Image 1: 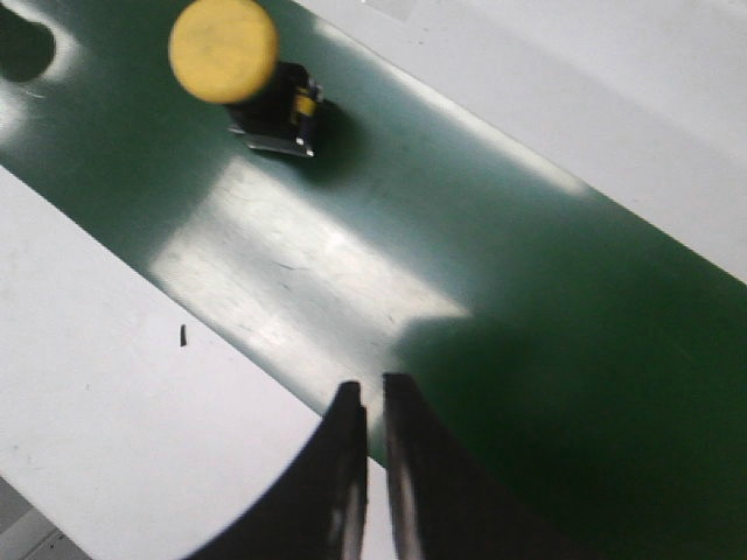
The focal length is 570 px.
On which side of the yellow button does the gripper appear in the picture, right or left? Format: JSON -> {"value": "right"}
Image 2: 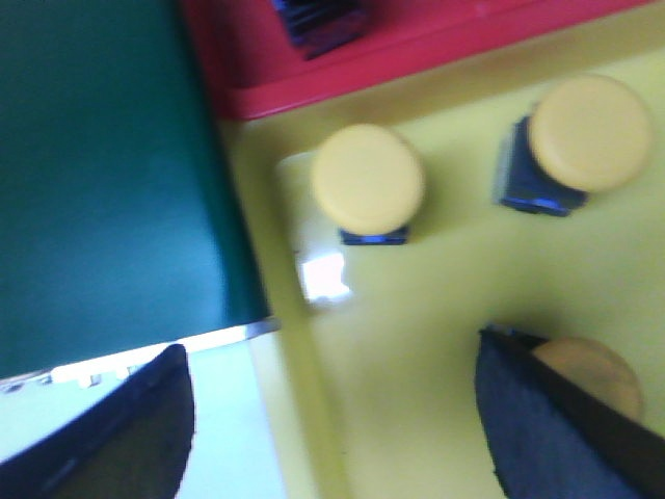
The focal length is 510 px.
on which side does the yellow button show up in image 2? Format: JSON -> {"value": "right"}
